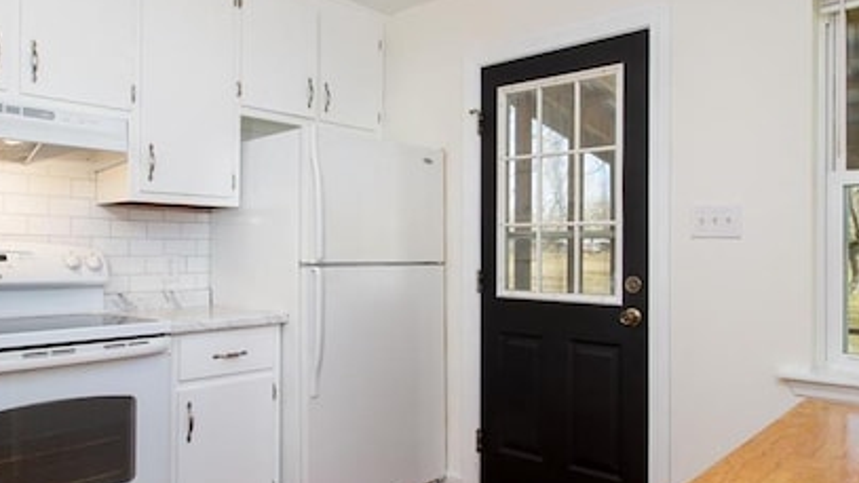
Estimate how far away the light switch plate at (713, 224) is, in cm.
240.2
